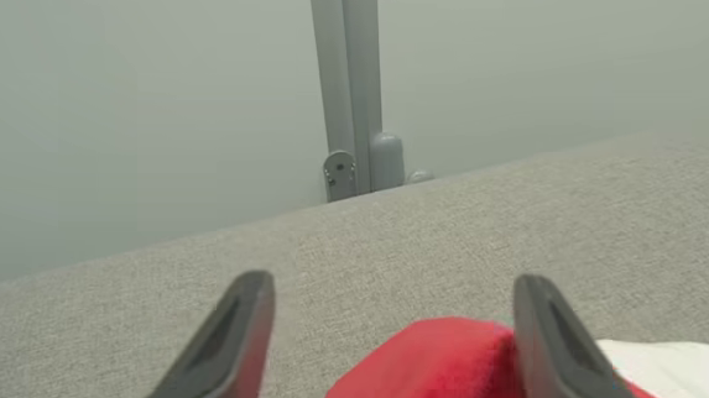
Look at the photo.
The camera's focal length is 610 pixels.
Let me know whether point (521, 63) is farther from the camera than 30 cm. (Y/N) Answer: Y
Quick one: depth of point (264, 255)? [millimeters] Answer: 345 mm
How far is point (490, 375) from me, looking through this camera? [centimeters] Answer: 11.8 cm
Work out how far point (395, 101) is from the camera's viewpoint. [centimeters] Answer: 71.9 cm
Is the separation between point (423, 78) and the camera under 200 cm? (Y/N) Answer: Y
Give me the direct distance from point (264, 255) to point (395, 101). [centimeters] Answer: 41.3 cm
